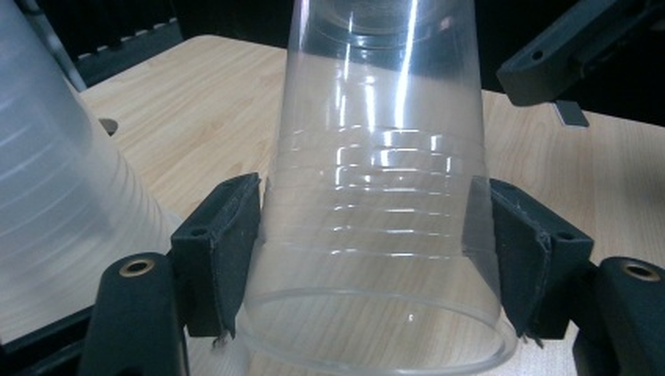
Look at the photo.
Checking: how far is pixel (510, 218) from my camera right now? 8.2 centimetres
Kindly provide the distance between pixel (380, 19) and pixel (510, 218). 6.0 centimetres
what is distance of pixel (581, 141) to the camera 30.8 centimetres
